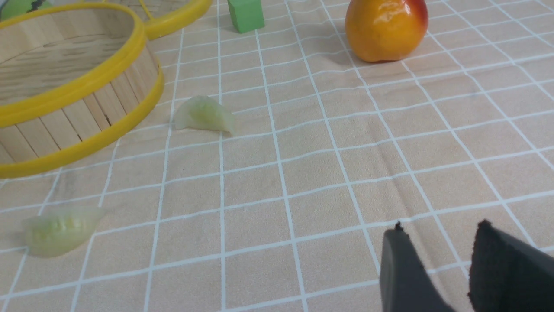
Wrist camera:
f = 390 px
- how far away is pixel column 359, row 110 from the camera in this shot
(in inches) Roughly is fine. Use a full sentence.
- Seen from the camera, pixel column 359, row 110 lies at a depth of 14 in.
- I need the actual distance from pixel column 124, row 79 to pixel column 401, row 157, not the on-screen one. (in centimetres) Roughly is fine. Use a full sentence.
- Going straight from pixel column 124, row 79 to pixel column 401, row 157 covers 26 cm.
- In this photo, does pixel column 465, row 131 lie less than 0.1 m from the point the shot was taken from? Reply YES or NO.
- NO
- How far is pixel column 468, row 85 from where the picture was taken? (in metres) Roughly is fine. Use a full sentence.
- The estimated depth of pixel column 468, row 85 from the camera is 0.37 m.
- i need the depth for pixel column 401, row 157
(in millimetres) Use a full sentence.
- From the viewpoint of this photo, pixel column 401, row 157 is 313 mm away.
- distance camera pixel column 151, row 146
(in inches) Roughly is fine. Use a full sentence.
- Pixel column 151, row 146 is at a depth of 14 in.
